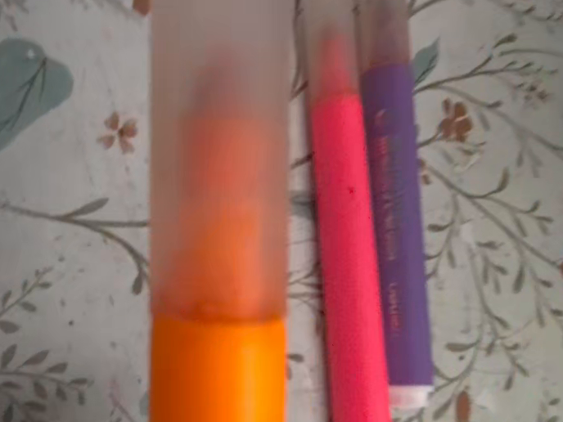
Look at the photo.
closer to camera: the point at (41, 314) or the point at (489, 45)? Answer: point at (41, 314)
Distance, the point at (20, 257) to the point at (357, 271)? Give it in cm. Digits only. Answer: 9.0
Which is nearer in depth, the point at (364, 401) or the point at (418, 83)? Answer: point at (364, 401)
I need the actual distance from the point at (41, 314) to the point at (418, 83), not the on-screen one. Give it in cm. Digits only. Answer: 14.7
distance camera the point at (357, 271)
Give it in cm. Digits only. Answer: 15.9
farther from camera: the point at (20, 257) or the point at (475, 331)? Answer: point at (475, 331)
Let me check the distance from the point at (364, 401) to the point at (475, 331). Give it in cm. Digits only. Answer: 6.2
